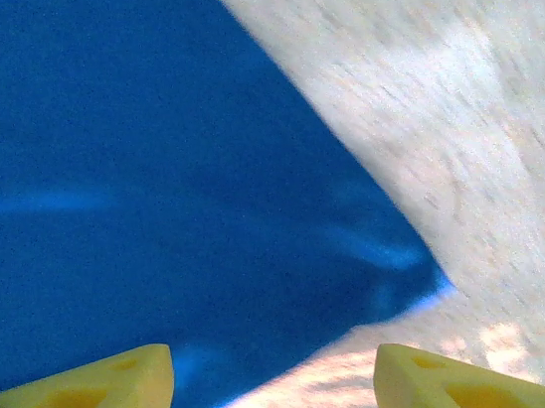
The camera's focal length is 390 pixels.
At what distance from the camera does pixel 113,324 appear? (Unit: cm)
21 cm
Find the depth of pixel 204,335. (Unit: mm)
203 mm
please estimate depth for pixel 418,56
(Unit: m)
0.17 m
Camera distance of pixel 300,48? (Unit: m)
0.18 m
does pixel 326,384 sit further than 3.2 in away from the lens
yes
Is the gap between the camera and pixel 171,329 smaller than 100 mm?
no
